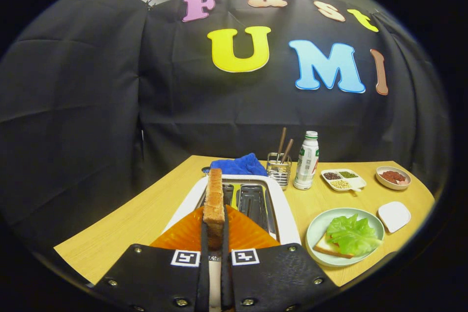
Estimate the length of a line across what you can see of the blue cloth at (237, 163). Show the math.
Actual span ≈ 16.9 cm
Edges: (212, 162), (261, 164)
Span in pixels = √((261 - 212)² + (164 - 162)²) = 49 px
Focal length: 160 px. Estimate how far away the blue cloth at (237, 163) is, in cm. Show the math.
Depth = focal length · actual span / span in pixels = 160 · 16.9 / 49 = 55.2 cm
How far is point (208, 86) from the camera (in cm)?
76.3
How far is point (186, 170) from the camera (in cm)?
65.7
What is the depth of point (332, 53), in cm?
49.8
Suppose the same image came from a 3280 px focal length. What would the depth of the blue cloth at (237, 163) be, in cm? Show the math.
Depth = focal length · actual span / span in pixels = 3280 · 16.9 / 49 = 1131.3 cm
